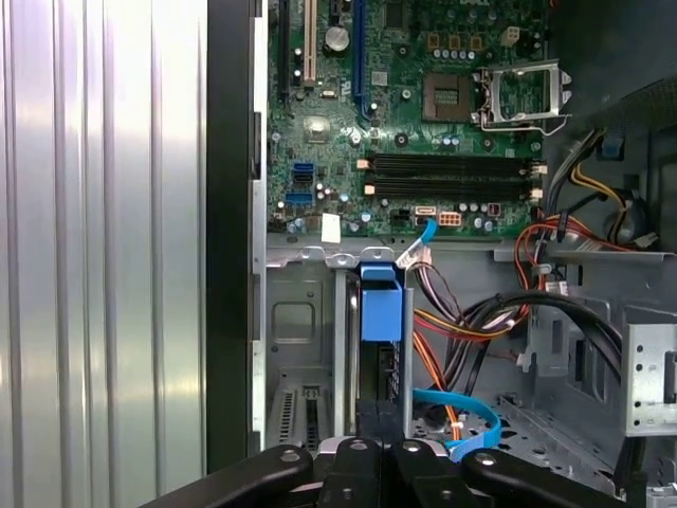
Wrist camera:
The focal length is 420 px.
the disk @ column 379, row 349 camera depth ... 8.7 in
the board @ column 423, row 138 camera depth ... 14.2 in
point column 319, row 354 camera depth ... 14.7 in
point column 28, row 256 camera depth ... 13.9 in
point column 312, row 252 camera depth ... 8.3 in
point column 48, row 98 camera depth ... 13.7 in
